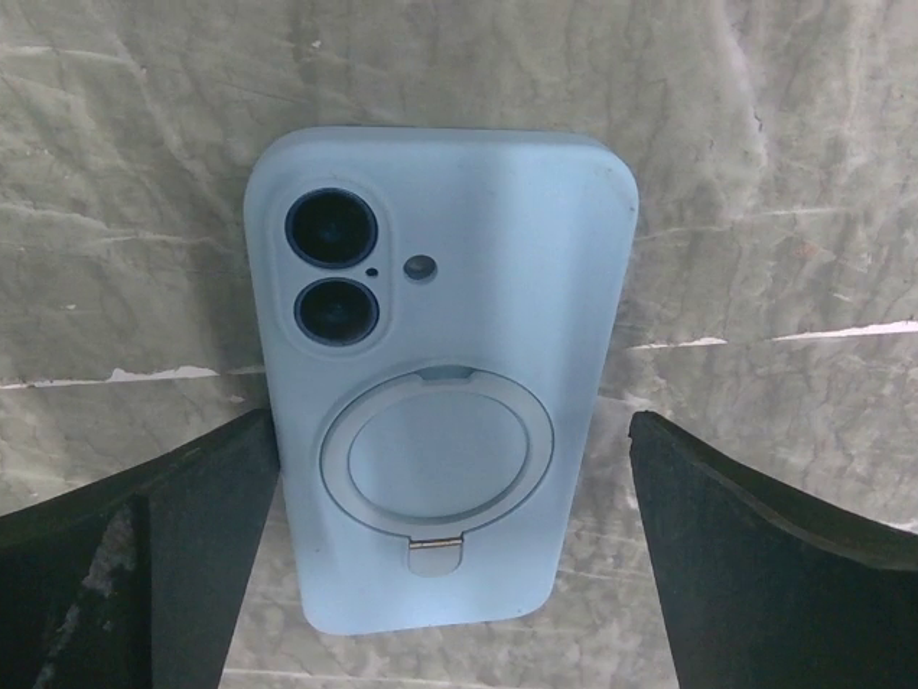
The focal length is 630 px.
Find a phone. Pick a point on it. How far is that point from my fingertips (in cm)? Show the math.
Where the fingertips would meet: pixel (450, 422), depth ≈ 14.9 cm
Phone: pixel (439, 239), depth ≈ 11.8 cm
Ahead = object depth - fingertip depth = 11.8 - 14.9 = -3.1 cm
Right of the fingertips ≈ -0.1 cm
Down from the fingertips ≈ -3.8 cm
Straight-line distance = √(ahead² + right² + down²) = √((-3.1)² + (-0.1)² + (-3.8)²) = 4.9 cm
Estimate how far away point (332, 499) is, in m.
0.152
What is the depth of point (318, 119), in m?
0.114
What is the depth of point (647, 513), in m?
0.130
